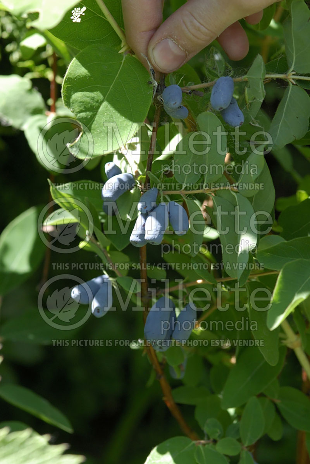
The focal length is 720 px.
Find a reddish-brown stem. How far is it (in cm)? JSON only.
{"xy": [144, 303], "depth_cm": 32.4}
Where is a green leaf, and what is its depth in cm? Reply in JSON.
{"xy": [106, 97], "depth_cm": 28.2}
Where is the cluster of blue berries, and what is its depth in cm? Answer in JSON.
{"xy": [157, 220], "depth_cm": 28.3}
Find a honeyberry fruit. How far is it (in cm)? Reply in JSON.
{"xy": [159, 324], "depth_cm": 30.8}
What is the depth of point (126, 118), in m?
0.281
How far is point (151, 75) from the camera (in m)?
0.285
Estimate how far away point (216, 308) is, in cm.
34.5
